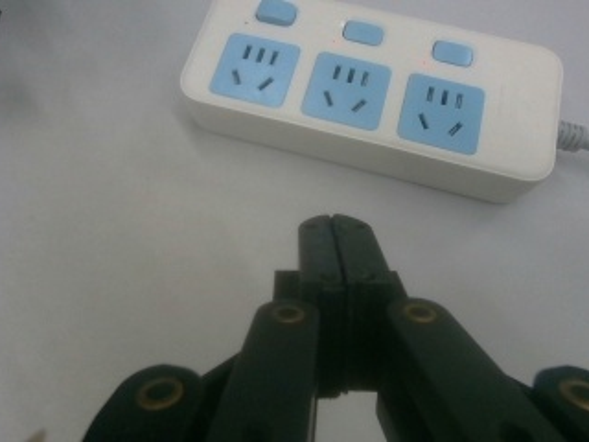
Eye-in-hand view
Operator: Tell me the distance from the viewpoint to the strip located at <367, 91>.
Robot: Somewhere near 0.177 meters.
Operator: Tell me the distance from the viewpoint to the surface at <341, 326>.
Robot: Somewhere near 0.080 meters.
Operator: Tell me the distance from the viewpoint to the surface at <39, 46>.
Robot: Somewhere near 0.219 meters.
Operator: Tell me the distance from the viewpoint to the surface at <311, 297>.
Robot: Somewhere near 0.081 meters.
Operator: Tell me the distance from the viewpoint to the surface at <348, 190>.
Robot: Somewhere near 0.195 meters.
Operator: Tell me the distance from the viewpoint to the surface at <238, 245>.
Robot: Somewhere near 0.187 meters.
